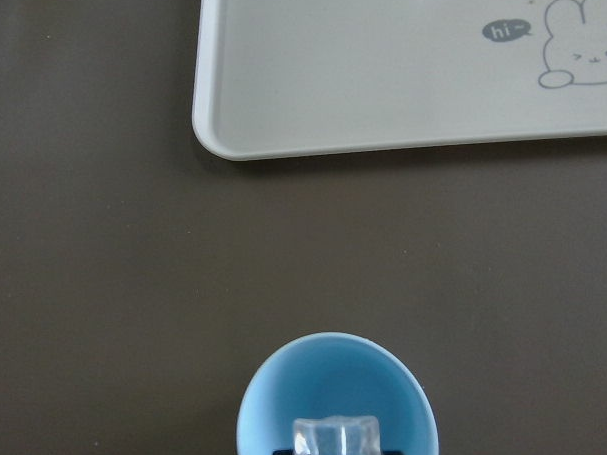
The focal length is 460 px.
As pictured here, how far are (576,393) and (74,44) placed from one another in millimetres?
413

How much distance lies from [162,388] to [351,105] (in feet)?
0.694

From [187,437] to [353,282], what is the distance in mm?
131

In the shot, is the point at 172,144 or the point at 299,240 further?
the point at 172,144

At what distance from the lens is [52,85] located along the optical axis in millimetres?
356

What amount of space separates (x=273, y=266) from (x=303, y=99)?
0.113 metres

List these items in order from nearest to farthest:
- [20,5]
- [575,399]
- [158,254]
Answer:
[575,399], [158,254], [20,5]

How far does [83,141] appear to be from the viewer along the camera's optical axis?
0.336 meters

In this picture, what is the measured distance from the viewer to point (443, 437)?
0.242 metres

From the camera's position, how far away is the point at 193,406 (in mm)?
271

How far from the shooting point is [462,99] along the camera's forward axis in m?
0.286

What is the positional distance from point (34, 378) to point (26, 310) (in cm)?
4.6

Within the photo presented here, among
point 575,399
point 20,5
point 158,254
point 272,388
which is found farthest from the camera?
point 20,5

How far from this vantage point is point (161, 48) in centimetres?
34.4

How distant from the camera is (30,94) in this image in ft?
1.174

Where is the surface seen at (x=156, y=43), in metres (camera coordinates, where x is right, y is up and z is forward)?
(-0.111, 0.139, 0.346)

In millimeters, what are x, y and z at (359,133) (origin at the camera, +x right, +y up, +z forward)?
(35, 60, 293)

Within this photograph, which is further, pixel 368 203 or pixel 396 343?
pixel 368 203

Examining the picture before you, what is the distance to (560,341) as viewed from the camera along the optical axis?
0.243 m

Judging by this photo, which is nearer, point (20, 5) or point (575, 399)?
point (575, 399)

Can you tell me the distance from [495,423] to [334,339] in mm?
115

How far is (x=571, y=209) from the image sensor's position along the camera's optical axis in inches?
10.16

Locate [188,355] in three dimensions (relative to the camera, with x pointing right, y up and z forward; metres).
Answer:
(-0.070, -0.077, 0.279)
